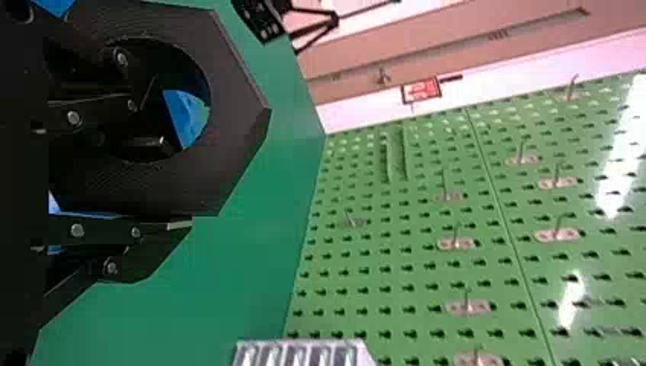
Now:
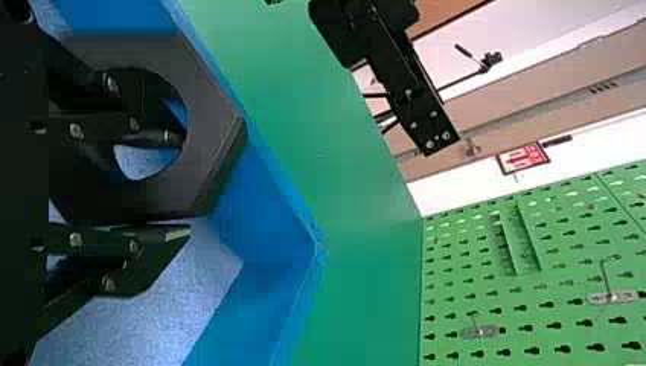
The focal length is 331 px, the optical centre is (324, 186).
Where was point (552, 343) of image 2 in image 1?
[400, 229]
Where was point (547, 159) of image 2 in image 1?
[440, 93]
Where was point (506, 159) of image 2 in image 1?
[408, 90]
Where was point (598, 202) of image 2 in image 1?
[460, 129]
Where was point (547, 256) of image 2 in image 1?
[413, 169]
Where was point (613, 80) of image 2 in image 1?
[507, 30]
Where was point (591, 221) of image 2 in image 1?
[451, 144]
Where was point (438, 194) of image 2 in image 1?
[346, 117]
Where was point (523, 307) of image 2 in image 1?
[387, 205]
